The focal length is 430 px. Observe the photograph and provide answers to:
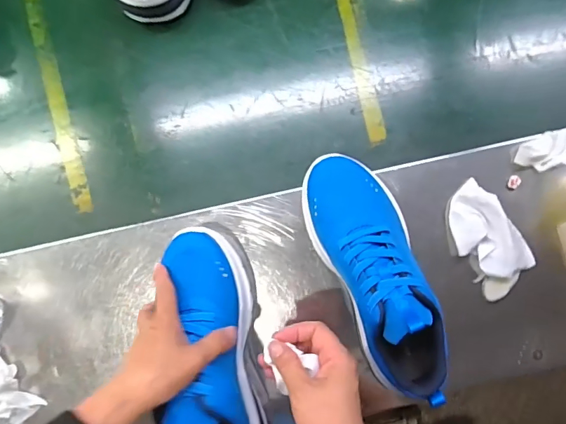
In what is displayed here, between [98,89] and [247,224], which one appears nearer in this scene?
[247,224]

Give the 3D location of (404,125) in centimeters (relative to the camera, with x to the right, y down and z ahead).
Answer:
(14.7, -10.1, 50.9)

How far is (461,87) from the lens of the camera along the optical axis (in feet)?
1.657

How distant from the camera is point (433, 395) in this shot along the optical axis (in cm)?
34.8

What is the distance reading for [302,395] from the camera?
31.8cm

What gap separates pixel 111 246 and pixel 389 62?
38.0 centimetres

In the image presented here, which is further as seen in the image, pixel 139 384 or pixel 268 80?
pixel 268 80

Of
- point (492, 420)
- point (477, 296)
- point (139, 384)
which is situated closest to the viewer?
point (139, 384)

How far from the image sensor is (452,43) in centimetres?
51.8

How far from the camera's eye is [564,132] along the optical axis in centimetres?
45.4

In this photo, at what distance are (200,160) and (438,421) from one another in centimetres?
98.4

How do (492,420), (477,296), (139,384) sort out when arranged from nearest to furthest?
1. (139,384)
2. (477,296)
3. (492,420)

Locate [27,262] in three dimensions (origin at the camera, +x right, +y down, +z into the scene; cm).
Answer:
(-26.5, 5.7, 48.7)

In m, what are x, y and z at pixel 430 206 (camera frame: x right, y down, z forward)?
(0.168, -0.006, 0.468)

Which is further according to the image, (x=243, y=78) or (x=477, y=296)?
(x=243, y=78)

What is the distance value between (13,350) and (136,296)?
0.140 meters

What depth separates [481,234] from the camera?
44.7 cm

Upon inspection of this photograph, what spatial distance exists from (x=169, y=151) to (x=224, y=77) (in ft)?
0.350

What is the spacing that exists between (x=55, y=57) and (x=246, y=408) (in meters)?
0.448

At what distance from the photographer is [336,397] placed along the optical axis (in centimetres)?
31.3

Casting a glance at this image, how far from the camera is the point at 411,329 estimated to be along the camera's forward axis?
32.6 centimetres

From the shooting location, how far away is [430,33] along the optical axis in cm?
52.3

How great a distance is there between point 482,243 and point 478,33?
0.257 meters
